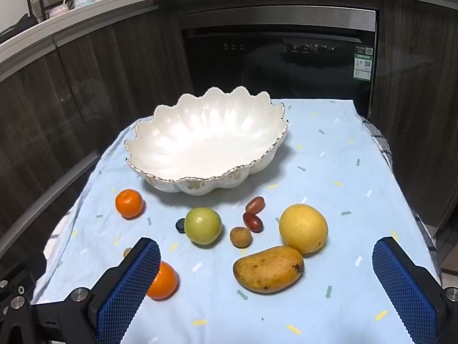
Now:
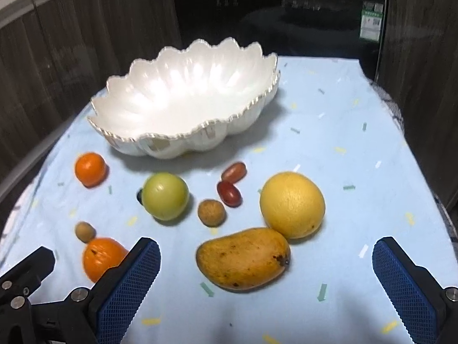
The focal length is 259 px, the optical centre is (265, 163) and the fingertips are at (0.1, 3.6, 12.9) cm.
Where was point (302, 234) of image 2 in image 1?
[312, 250]
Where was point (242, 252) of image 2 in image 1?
[269, 264]
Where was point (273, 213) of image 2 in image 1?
[290, 235]
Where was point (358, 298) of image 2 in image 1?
[358, 295]
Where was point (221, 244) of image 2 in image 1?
[253, 259]
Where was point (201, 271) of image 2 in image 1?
[237, 281]
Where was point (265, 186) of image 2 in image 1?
[282, 215]
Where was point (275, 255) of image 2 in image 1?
[293, 265]
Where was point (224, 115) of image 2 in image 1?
[247, 161]
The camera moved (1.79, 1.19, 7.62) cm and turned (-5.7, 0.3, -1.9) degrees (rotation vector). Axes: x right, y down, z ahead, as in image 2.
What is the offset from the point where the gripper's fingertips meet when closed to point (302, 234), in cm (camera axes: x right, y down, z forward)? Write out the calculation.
Match in image 1: (312, 250)
Lens distortion: too large to triangulate
Depth by eye: about 20.8 cm
Right of the camera: about 3.1 cm
Down from the camera: about 5.9 cm
Offset = (right, down, depth) - fingertips = (3.1, 5.9, 20.8) - (0.1, 3.6, 12.9) = (3.0, 2.3, 7.9) cm
Between the fingers? no
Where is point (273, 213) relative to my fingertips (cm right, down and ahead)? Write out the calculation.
Match in image 1: (290, 235)
Lens distortion: too large to triangulate
Depth by eye: about 20.5 cm
Right of the camera = (x - centre x) * depth / focal length = (273 - 265) * 20.5 / 259 = 0.6 cm
Down from the camera = (y - centre y) * depth / focal length = (213 - 163) * 20.5 / 259 = 4.0 cm
Offset = (right, down, depth) - fingertips = (0.6, 4.0, 20.5) - (0.1, 3.6, 12.9) = (0.5, 0.4, 7.6) cm
Between the fingers? no
